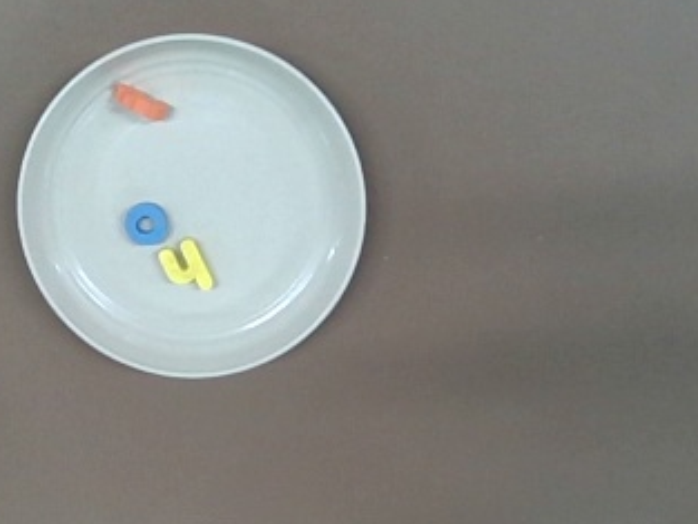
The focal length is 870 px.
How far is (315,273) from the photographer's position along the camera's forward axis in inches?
20.32

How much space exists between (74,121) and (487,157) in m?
0.239

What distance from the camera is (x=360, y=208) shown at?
50.0 cm

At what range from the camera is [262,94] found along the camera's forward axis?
0.490 m

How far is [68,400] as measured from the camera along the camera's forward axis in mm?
527

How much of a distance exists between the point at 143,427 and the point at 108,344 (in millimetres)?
67

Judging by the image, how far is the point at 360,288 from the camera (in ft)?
1.753

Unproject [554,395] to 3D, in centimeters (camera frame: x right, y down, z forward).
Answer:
(12.9, 8.6, 56.8)

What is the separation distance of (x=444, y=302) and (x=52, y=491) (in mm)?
283

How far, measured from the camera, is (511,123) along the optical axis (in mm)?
523

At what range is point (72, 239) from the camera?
496mm

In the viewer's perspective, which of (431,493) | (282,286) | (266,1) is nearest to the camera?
(266,1)

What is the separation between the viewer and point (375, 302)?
1.764 ft

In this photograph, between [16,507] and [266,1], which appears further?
[16,507]

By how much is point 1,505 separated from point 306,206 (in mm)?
284

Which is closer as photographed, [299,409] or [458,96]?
[458,96]

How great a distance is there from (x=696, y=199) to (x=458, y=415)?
0.191m

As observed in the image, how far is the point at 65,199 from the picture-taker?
490 millimetres

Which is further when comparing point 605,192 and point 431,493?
point 431,493

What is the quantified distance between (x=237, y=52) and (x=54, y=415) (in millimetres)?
253

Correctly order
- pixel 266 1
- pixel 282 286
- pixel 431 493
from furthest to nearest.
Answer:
pixel 431 493
pixel 282 286
pixel 266 1

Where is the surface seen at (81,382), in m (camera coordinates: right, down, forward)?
(-0.169, 0.076, 0.526)

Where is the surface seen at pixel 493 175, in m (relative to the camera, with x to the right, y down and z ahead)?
(0.083, -0.050, 0.529)
